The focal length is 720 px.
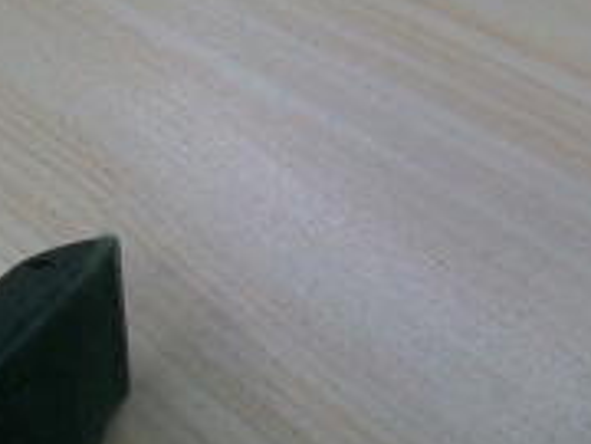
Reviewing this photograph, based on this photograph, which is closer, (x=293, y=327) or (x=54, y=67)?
(x=293, y=327)

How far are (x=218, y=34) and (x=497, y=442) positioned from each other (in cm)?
8.7

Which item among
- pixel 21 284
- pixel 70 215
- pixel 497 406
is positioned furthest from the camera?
pixel 70 215

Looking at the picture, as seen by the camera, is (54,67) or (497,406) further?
(54,67)

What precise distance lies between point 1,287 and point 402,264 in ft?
0.192

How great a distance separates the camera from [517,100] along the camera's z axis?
0.403 feet

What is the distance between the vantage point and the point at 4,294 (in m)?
0.071

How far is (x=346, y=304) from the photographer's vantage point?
0.107 m

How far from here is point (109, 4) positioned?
0.462 ft

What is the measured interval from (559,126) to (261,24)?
2.29 inches

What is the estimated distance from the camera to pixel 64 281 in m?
0.074

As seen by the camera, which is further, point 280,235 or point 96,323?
point 280,235

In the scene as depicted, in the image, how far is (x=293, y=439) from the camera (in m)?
0.098

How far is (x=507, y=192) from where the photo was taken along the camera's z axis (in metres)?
0.114

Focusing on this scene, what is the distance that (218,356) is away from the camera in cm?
10.5

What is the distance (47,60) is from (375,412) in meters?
0.087

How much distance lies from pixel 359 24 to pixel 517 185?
0.044 m

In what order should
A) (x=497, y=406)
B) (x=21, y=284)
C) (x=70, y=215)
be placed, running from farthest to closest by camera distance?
(x=70, y=215) → (x=497, y=406) → (x=21, y=284)

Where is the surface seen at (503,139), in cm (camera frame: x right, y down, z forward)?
(3.6, -1.4, 11.9)

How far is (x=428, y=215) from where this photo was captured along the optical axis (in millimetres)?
113

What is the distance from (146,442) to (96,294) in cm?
3.1

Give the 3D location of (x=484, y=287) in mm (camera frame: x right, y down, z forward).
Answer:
(29, 10, 106)

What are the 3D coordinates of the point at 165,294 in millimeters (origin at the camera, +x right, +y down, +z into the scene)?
(-19, 11, 110)
